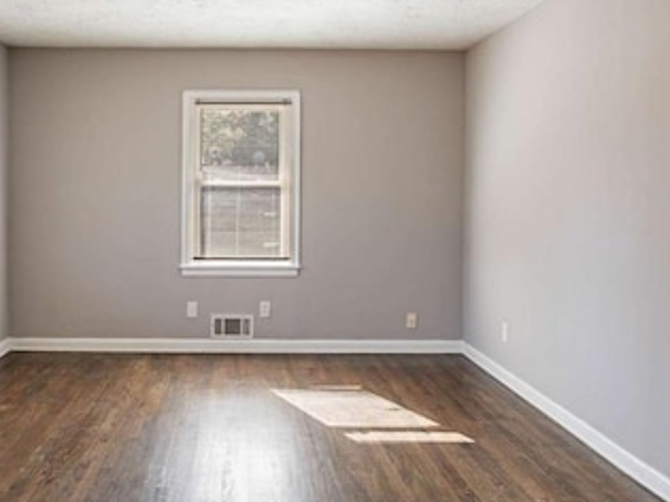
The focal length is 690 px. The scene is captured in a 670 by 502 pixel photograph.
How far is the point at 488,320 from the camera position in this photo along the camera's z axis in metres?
5.46

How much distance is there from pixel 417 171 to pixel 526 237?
4.31 feet

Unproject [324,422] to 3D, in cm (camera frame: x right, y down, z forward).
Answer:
(-9, 95, 408)

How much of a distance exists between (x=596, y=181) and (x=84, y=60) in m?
3.81

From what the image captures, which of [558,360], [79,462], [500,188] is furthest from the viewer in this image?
[500,188]

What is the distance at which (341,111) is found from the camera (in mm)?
5650

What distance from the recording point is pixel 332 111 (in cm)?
564

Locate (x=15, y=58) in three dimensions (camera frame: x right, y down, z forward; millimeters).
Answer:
(-2580, -1551, 5131)

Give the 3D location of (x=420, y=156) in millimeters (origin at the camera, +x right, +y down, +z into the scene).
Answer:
(671, -790, 5793)

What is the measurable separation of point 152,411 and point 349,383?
4.69 ft

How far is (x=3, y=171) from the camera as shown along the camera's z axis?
16.8 ft

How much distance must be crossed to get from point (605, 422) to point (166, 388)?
2532mm

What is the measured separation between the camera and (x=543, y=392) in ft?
14.9

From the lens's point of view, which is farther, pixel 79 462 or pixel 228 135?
pixel 228 135

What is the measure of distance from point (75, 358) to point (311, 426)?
7.34 feet

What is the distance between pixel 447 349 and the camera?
5952 millimetres

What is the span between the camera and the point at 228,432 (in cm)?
381

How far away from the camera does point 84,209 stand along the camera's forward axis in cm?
536

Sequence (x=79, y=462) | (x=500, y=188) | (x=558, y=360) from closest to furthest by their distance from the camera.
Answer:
(x=79, y=462), (x=558, y=360), (x=500, y=188)

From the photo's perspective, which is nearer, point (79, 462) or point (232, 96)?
point (79, 462)

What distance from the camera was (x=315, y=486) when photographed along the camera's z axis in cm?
321

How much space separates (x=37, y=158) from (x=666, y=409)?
4.48 m
